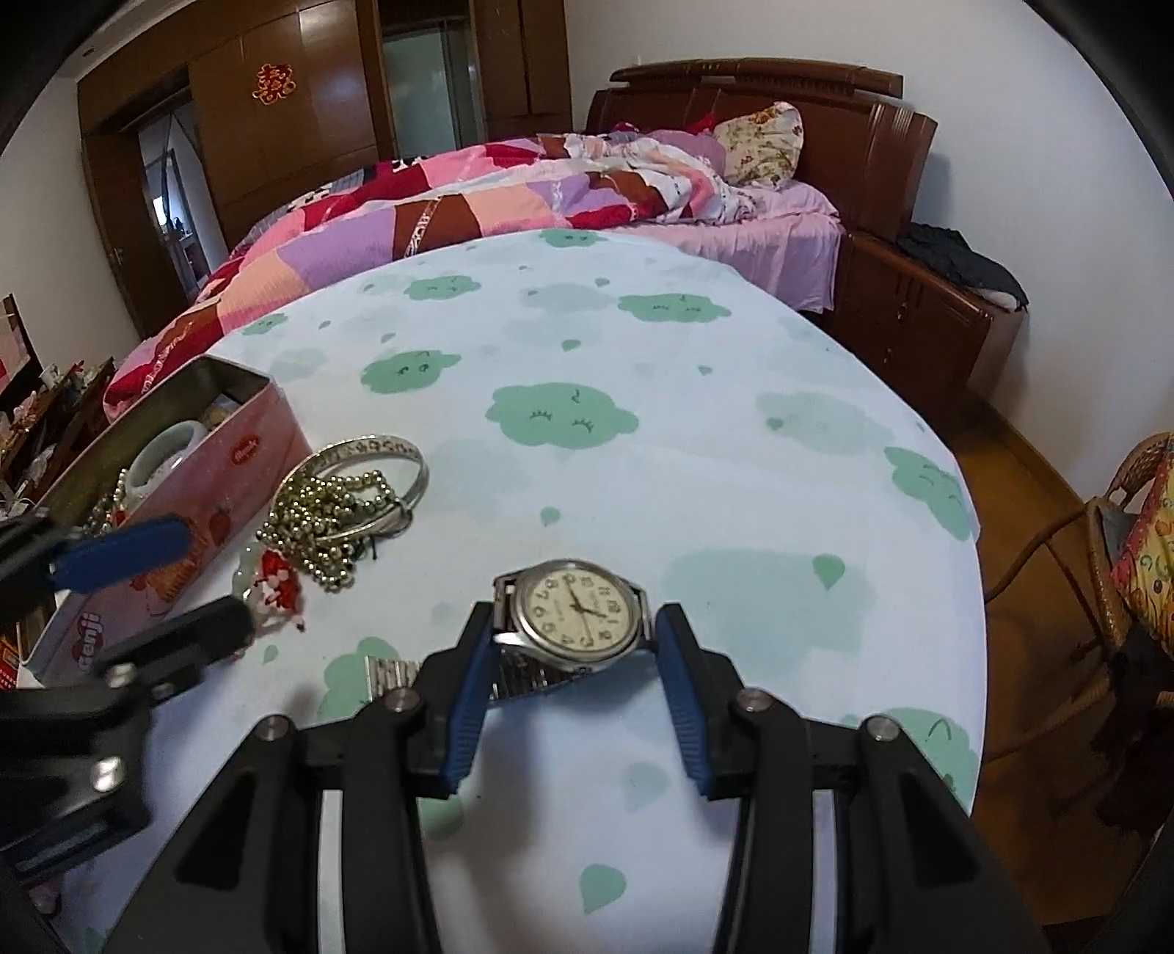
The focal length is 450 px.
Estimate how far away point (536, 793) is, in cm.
10.0
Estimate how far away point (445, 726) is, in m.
0.073
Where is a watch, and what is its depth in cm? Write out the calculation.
Pixel: (577, 617)
Opposite edges: (493, 616), (649, 616)
Size in the image = 649 - 493 = 156 px
Actual size: about 4.1 cm
Distance from the camera = focal length * actual size / size in the image = 450 * 4.1 / 156 = 11.8 cm
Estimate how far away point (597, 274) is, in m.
0.305
